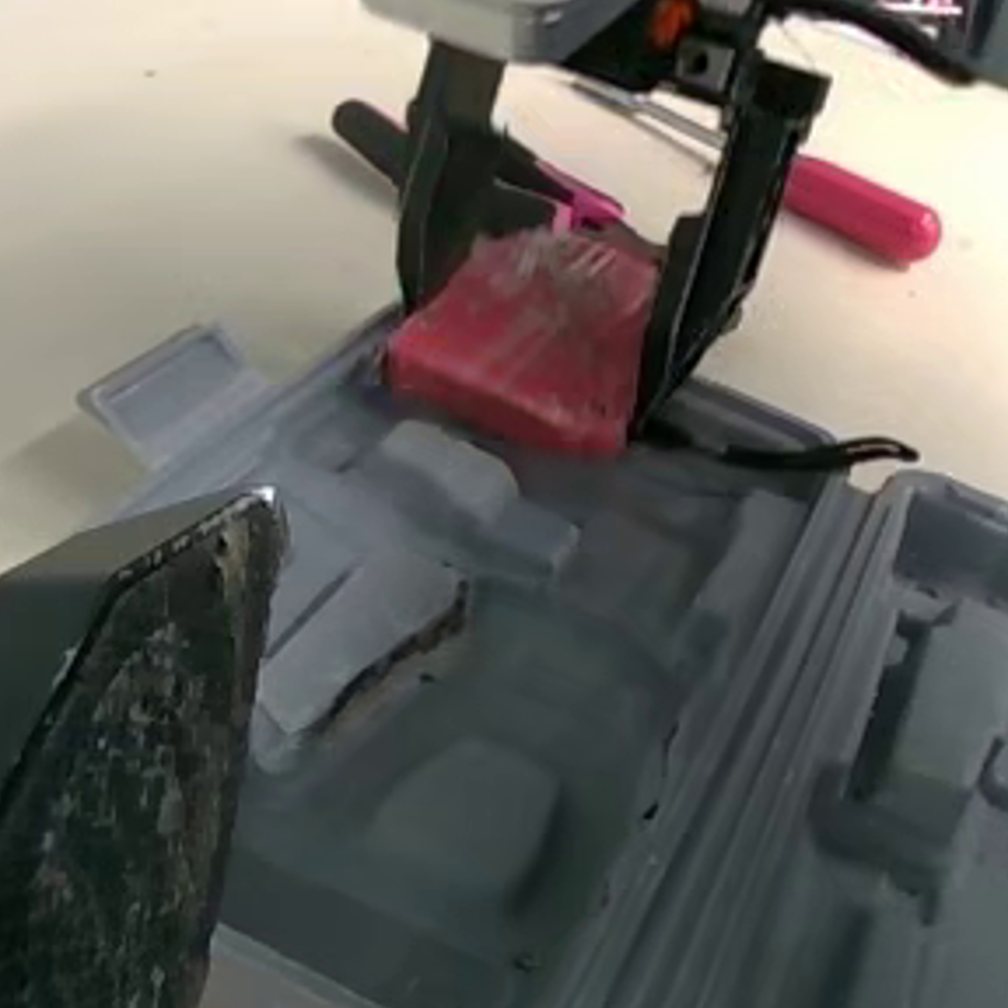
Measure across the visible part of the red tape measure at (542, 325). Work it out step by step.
Real size: about 4.9 cm
Edge pixels: (445, 285), (639, 365)
Size in the image = sqrt((639 - 445)^2 + (365 - 285)^2) = 210 px
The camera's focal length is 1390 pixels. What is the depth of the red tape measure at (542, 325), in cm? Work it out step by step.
Distance = focal length * real size / size in the image = 1390 * 4.9 / 210 = 32.4 cm
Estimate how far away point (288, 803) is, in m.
0.207
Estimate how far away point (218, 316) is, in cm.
33.6
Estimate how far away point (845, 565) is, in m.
0.294
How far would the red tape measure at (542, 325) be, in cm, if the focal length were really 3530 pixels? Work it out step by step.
Distance = focal length * real size / size in the image = 3530 * 4.9 / 210 = 82.4 cm
